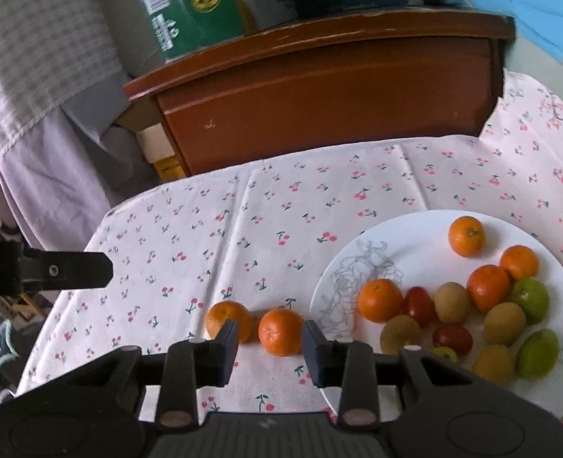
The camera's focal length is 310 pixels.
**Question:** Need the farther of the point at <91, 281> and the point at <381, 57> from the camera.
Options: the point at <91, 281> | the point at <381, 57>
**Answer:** the point at <381, 57>

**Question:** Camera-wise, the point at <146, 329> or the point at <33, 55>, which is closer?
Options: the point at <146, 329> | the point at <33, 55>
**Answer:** the point at <146, 329>

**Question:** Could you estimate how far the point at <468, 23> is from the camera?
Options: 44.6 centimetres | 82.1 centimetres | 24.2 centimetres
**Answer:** 24.2 centimetres

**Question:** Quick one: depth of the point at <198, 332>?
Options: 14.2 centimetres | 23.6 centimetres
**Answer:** 23.6 centimetres

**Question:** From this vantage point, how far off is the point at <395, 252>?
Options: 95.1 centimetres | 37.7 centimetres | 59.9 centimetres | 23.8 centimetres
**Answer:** 23.8 centimetres

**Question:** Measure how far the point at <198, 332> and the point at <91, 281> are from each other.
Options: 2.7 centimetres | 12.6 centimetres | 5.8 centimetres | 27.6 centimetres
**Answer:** 12.6 centimetres

